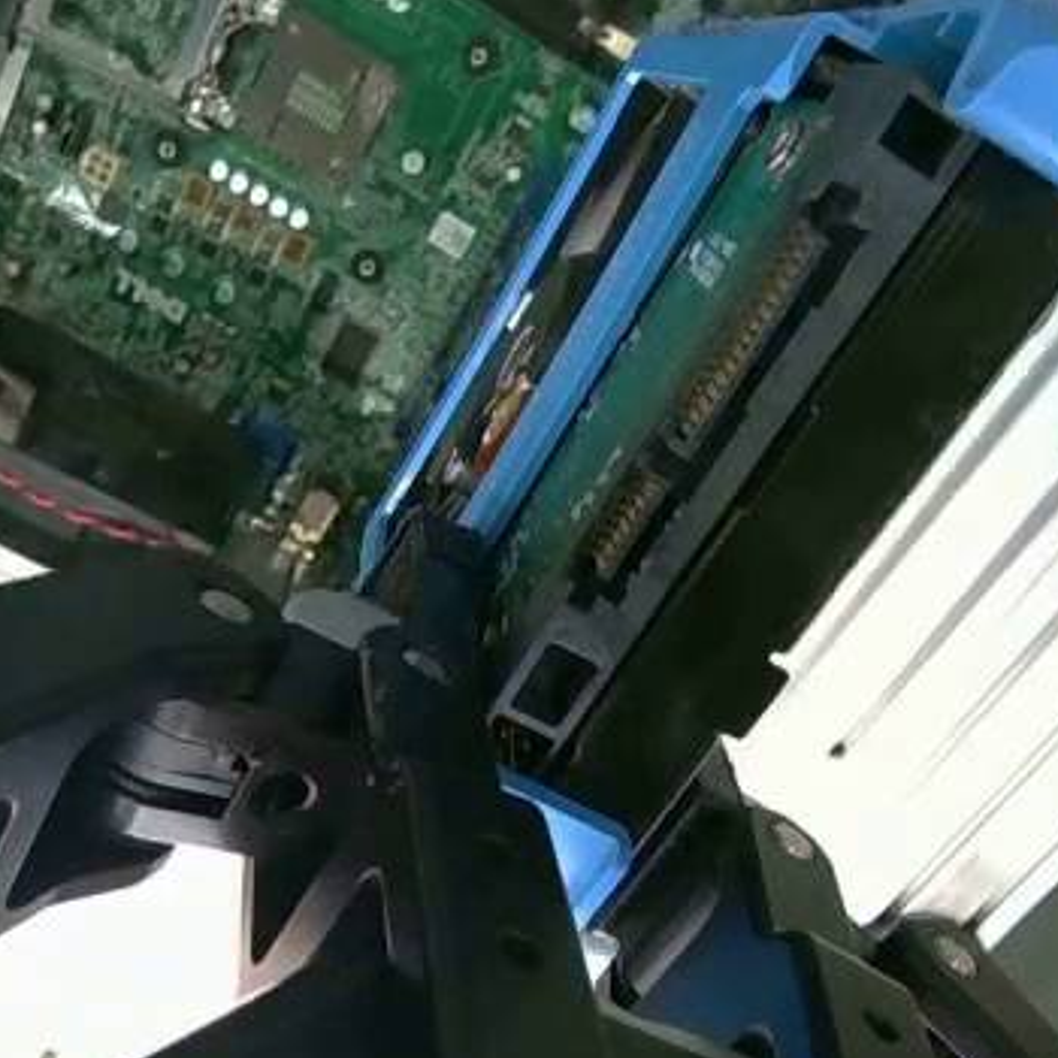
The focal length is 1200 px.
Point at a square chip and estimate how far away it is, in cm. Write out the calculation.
Location: (321, 95)
Opposite edges: (264, 66), (375, 132)
Size in the image = √((375 − 264)² + (132 − 66)²) = 129 px
True size ≈ 4.0 cm
Distance = focal length × true size ÷ size in the image = 1200 × 4.0 ÷ 129 = 37.2 cm
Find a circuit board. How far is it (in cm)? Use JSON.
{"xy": [267, 197], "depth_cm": 39.9}
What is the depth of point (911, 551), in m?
0.48
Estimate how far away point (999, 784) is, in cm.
54.1
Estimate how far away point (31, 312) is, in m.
0.42
